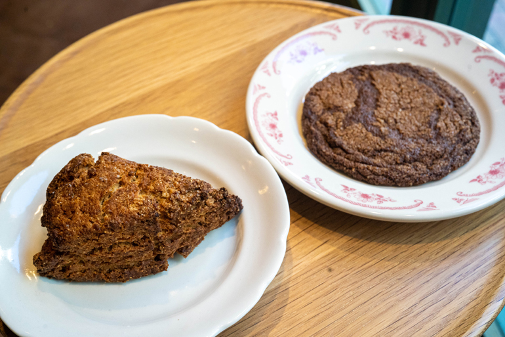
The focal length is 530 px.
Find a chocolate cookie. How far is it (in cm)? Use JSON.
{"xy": [389, 125], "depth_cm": 33.5}
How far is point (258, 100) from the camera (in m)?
0.345
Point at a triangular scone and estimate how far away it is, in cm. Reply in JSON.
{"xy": [124, 219], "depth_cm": 25.8}
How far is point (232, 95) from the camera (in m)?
0.375
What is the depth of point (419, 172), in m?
0.311
